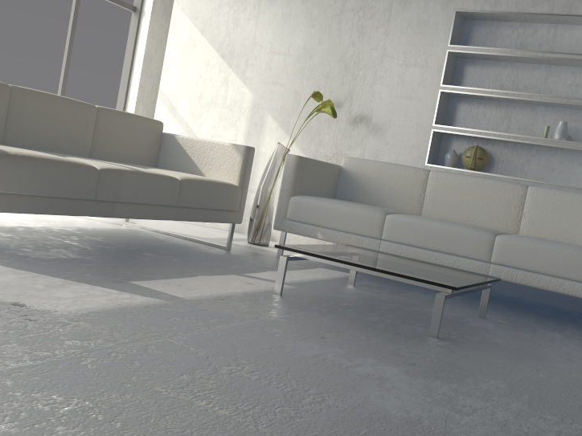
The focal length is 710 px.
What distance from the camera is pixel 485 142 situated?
4569mm

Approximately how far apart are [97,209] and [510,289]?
252cm

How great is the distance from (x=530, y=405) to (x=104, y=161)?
2153mm

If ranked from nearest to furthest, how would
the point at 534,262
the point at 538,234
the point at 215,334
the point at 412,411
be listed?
the point at 412,411, the point at 215,334, the point at 534,262, the point at 538,234

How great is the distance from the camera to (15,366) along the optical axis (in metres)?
1.39

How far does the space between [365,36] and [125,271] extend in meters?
2.73

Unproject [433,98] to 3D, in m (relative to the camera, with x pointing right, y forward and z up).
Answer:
(0.90, 4.51, 0.75)

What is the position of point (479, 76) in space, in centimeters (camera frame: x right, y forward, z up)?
(121, 460, 91)

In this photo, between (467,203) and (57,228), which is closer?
(57,228)

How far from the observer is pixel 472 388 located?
6.24 feet

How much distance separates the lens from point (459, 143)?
4647 mm

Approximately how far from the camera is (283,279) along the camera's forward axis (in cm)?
279

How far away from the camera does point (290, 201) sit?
401cm

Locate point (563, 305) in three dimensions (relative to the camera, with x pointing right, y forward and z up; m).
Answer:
(1.55, 4.13, -0.50)

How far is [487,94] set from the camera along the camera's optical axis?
436cm

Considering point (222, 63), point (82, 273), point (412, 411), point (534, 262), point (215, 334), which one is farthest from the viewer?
point (222, 63)

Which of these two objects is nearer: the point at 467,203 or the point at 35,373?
the point at 35,373

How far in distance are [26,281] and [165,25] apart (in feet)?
16.4

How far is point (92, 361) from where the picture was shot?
59.6 inches

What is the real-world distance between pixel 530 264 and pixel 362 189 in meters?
1.31

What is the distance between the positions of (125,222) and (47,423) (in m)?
3.24

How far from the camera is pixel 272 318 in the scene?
2.32 metres

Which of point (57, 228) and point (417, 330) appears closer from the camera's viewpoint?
point (417, 330)
